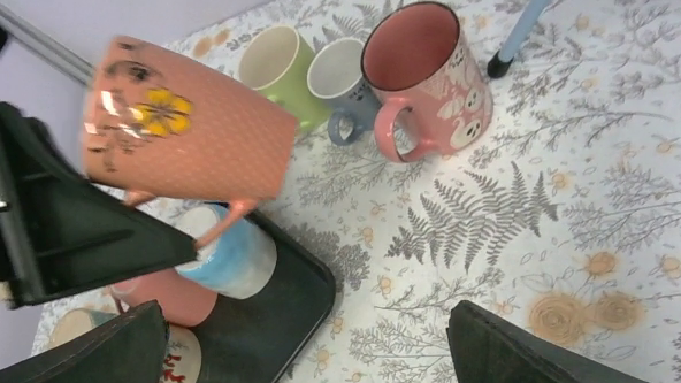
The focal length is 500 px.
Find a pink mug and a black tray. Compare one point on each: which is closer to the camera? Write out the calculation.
Pink mug: at (427, 45), depth ~ 44.0 cm
Black tray: at (254, 332), depth ~ 54.5 cm
Comparison: 44.0 < 54.5
Answer: pink mug
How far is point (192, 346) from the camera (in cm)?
56.8
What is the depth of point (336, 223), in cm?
53.6
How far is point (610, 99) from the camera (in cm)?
42.6
